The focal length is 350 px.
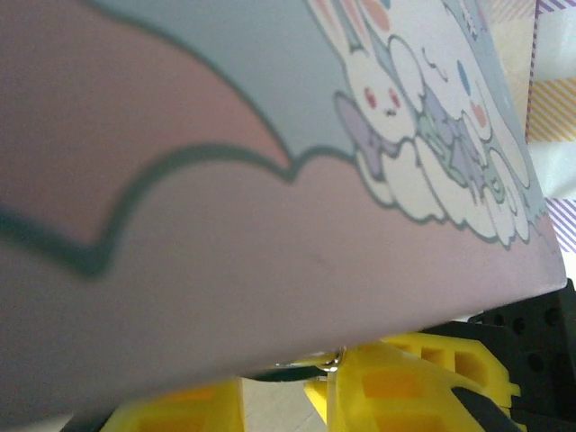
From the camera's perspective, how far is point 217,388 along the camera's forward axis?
0.207 ft

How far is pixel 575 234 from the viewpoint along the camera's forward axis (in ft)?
1.77

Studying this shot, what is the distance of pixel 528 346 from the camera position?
0.445ft

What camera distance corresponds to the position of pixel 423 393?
0.07 m

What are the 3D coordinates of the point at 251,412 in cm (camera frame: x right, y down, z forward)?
(-1.7, 10.7, 19.2)

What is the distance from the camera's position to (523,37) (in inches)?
16.10

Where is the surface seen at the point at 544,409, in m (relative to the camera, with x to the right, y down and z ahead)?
(0.087, 0.064, 0.116)

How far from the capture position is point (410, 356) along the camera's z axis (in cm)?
7.4

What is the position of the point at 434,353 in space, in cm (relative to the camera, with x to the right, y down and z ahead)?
(5.3, 4.8, 12.3)

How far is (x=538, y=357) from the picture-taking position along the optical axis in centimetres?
12.4

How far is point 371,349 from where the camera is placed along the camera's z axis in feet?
0.26

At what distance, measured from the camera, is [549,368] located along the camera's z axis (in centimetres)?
12.2

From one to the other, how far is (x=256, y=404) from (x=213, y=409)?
154mm
